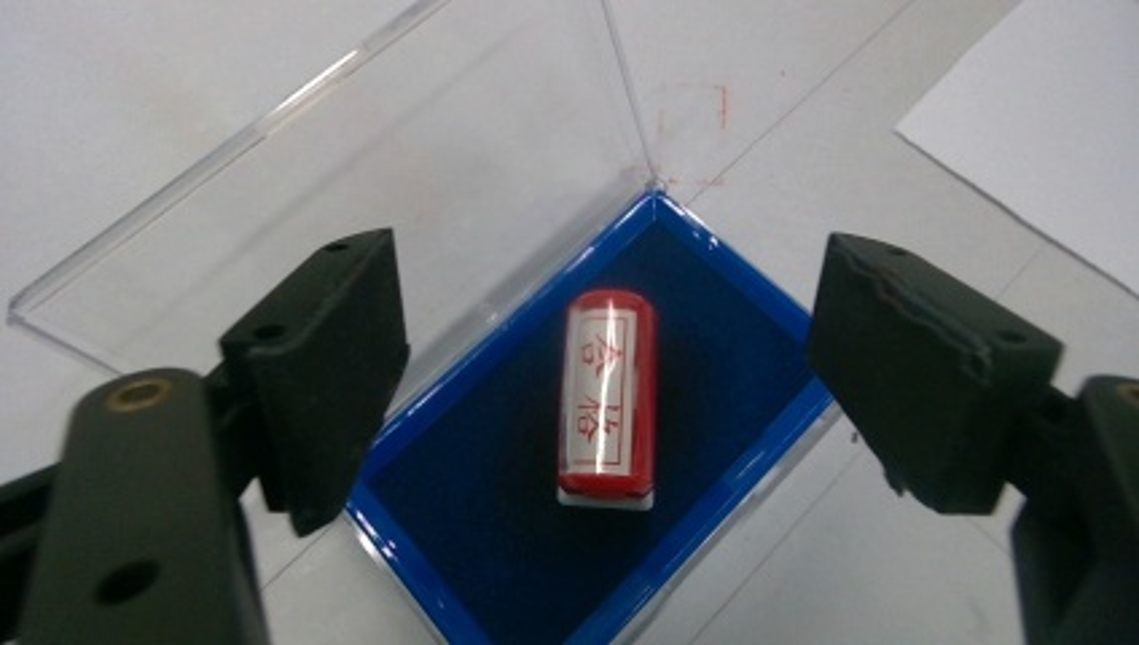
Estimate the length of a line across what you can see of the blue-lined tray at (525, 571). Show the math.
Actual size ≈ 13.0 cm
Edge pixels: (423, 606), (755, 274)
Apparent size = √((755 - 423)² + (606 - 274)²) = 470 px
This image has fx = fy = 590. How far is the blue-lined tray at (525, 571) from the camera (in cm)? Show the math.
Distance from the camera = focal length · actual size / apparent size = 590 · 13.0 / 470 = 16.3 cm
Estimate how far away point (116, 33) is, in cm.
24.2
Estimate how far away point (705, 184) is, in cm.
20.3
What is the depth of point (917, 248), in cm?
19.0
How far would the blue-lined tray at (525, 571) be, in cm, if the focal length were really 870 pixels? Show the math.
Distance from the camera = focal length · actual size / apparent size = 870 · 13.0 / 470 = 24.1 cm
